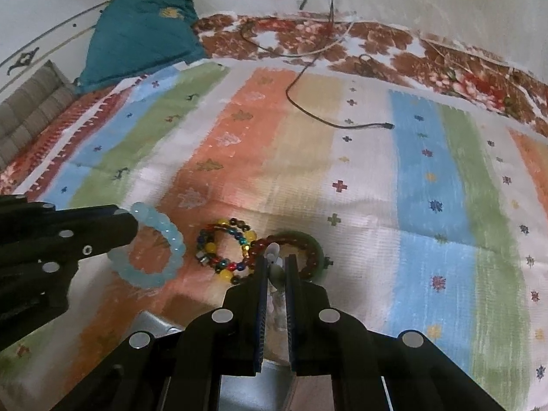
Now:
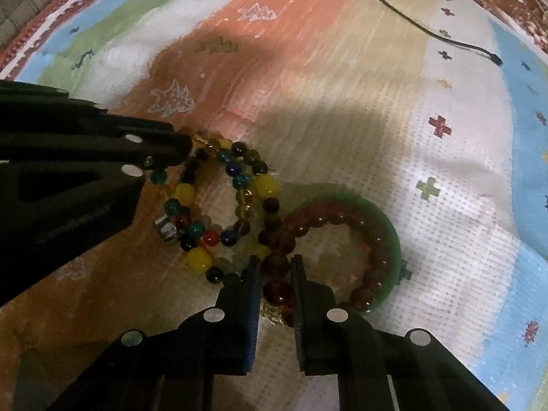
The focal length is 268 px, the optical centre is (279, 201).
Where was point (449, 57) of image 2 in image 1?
[350, 139]
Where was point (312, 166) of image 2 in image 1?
[271, 222]
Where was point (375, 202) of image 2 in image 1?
[306, 232]
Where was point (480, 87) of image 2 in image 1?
[371, 152]
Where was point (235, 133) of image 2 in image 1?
[230, 213]
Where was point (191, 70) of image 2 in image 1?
[199, 181]
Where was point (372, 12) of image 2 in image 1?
[297, 123]
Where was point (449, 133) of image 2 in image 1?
[346, 188]
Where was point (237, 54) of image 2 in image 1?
[223, 169]
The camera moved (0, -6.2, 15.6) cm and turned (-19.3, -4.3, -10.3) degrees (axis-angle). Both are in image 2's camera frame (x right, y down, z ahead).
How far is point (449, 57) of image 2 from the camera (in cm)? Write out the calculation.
Same point in image 1: (350, 139)
Lens distortion: too large to triangulate
Depth ≈ 20.1 cm
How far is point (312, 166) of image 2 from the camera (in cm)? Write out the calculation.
Same point in image 1: (271, 222)
Lens distortion: small
With the camera's turn undone = (271, 222) rotated by (19.3, 4.3, 10.3) degrees = (296, 131)
Parallax in y = 131 - 166 = -35 px
Pixels from centre = 131 - 201 = -70 px
Depth = (focal length * move down - pixels from centre * move ahead) / parallax = (268 * (-6.2) - (-70) * 15.6) / (-35) = (-1661.6 - (-1092)) / (-35) = -569.6 / (-35) = 16.3 cm
